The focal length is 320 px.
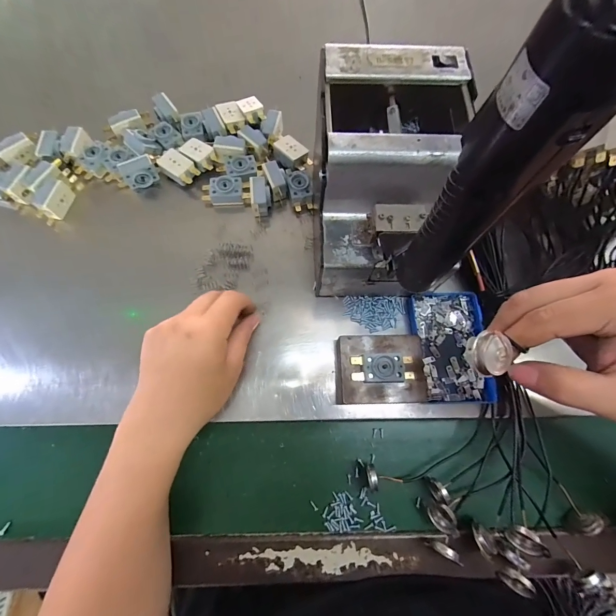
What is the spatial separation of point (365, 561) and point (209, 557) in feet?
0.470

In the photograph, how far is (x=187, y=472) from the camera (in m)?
0.311

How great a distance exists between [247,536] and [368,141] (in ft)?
1.182

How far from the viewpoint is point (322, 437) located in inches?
12.86

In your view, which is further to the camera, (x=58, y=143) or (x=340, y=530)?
(x=58, y=143)

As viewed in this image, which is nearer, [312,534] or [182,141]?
[312,534]

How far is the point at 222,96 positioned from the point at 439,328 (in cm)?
51.2

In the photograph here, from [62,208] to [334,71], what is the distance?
1.111 feet

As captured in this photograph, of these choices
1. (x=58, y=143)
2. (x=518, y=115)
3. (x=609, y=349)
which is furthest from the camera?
(x=58, y=143)

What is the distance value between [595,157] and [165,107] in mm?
463

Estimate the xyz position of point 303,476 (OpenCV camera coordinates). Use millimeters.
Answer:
(-5, 169, 316)

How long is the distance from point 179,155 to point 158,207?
2.66 inches

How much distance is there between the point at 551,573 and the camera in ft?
0.967

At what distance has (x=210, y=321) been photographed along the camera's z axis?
25.1 centimetres

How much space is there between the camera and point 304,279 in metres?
0.356

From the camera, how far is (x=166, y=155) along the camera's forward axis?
37.9cm

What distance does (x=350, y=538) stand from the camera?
11.73 inches

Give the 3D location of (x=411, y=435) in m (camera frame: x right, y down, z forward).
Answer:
(0.108, 0.132, 0.327)

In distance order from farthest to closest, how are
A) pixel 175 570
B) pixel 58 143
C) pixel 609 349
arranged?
pixel 58 143 > pixel 175 570 > pixel 609 349

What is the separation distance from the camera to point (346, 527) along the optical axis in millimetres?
301

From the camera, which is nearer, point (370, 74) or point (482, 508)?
point (370, 74)

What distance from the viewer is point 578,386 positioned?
17.6 cm

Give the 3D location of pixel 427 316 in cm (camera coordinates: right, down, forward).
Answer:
(12.8, 0.9, 33.7)
